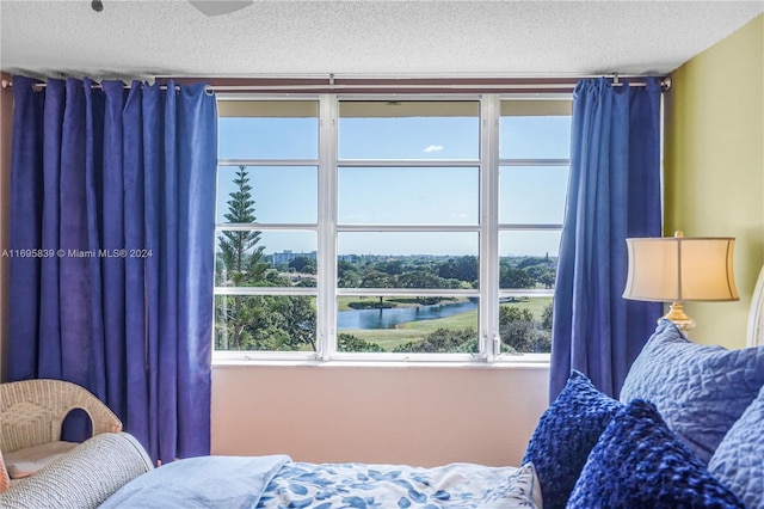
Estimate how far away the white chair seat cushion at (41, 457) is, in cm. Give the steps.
Opposite edges: (5, 465), (78, 444)
Physical size ~ 37.1 cm
Size in pixels = sqrt((78 - 5)**2 + (465 - 444)**2) = 76 px
Focal length ~ 510 px
Distance from the camera = focal length * physical size / size in pixels = 510 * 37.1 / 76 = 249.0 cm
